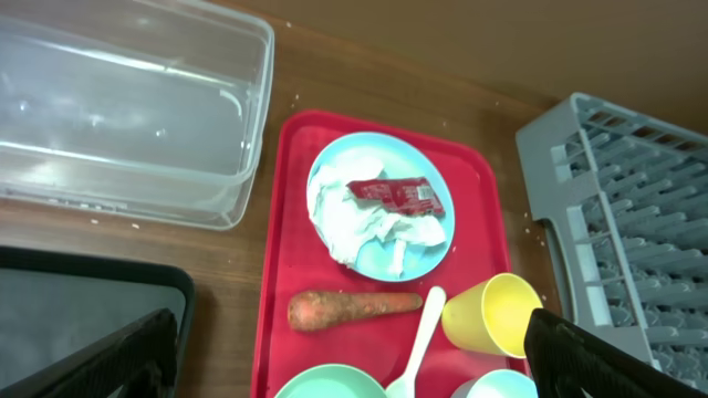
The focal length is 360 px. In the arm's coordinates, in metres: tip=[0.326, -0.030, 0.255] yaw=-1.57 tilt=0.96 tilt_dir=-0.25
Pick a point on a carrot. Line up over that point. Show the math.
Carrot: pixel (321, 310)
Spot straight below the gripper: (256, 360)
Offset right in the image ~ 0.050 m
Offset up in the image ~ 0.043 m
Image right, in the arm's axes = (cos(yaw), sin(yaw)) = (cos(-1.57), sin(-1.57)) = (0.001, -1.000)
Image up, in the arm's axes = (-sin(yaw), cos(yaw)) = (1.000, 0.001)
Move = offset right * image right + offset up * image up = 0.050 * (0.001, -1.000) + 0.043 * (1.000, 0.001) = (0.043, -0.050) m
Goal = tip + move = (0.326, -0.030) + (0.043, -0.050) = (0.369, -0.080) m
Distance to move = sqrt(0.043**2 + (-0.050)**2) = 0.066 m
Already lined up (within 0.02 m)? 0.066 >= 0.02, so no
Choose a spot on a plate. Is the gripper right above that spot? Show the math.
Plate: pixel (406, 164)
Spot straight below the gripper: (256, 360)
Offset right in the image ~ 0.159 m
Offset up in the image ~ 0.235 m
Image right, in the arm's axes = (cos(yaw), sin(yaw)) = (cos(-1.57), sin(-1.57)) = (0.001, -1.000)
Image up, in the arm's axes = (-sin(yaw), cos(yaw)) = (1.000, 0.001)
Move = offset right * image right + offset up * image up = 0.159 * (0.001, -1.000) + 0.235 * (1.000, 0.001) = (0.235, -0.159) m
Goal = tip + move = (0.326, -0.030) + (0.235, -0.159) = (0.561, -0.189) m
Distance to move = sqrt(0.235**2 + (-0.159)**2) = 0.284 m
Lined up (within 0.02 m)? 0.284 >= 0.02, so no
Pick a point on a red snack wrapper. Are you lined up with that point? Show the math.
Red snack wrapper: pixel (406, 195)
Spot straight below the gripper: (256, 360)
Offset right in the image ~ 0.143 m
Offset up in the image ~ 0.175 m
Image right, in the arm's axes = (cos(yaw), sin(yaw)) = (cos(-1.57), sin(-1.57)) = (0.001, -1.000)
Image up, in the arm's axes = (-sin(yaw), cos(yaw)) = (1.000, 0.001)
Move = offset right * image right + offset up * image up = 0.143 * (0.001, -1.000) + 0.175 * (1.000, 0.001) = (0.175, -0.143) m
Goal = tip + move = (0.326, -0.030) + (0.175, -0.143) = (0.501, -0.173) m
Distance to move = sqrt(0.175**2 + (-0.143)**2) = 0.226 m
Lined up (within 0.02 m)? 0.226 >= 0.02, so no
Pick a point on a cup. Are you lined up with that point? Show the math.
Cup: pixel (505, 294)
Spot straight below the gripper: (256, 360)
Offset right in the image ~ 0.238 m
Offset up in the image ~ 0.066 m
Image right, in the arm's axes = (cos(yaw), sin(yaw)) = (cos(-1.57), sin(-1.57)) = (0.001, -1.000)
Image up, in the arm's axes = (-sin(yaw), cos(yaw)) = (1.000, 0.001)
Move = offset right * image right + offset up * image up = 0.238 * (0.001, -1.000) + 0.066 * (1.000, 0.001) = (0.066, -0.238) m
Goal = tip + move = (0.326, -0.030) + (0.066, -0.238) = (0.392, -0.268) m
Distance to move = sqrt(0.066**2 + (-0.238)**2) = 0.247 m
Lined up (within 0.02 m)? 0.247 >= 0.02, so no
